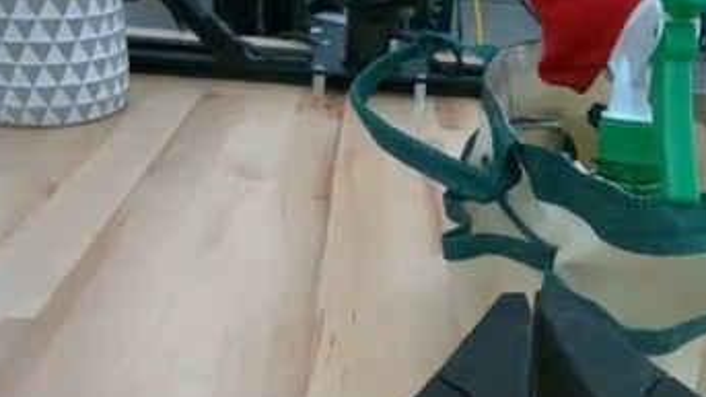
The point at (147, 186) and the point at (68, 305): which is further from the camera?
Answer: point at (147, 186)
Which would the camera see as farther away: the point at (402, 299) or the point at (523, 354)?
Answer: point at (402, 299)
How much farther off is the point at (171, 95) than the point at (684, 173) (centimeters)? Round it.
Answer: 50
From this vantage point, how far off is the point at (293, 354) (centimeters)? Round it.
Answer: 35
